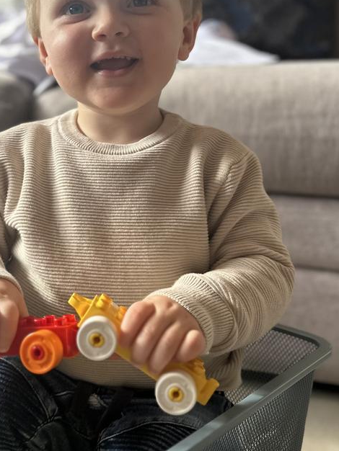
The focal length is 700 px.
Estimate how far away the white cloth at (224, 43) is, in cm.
134.3
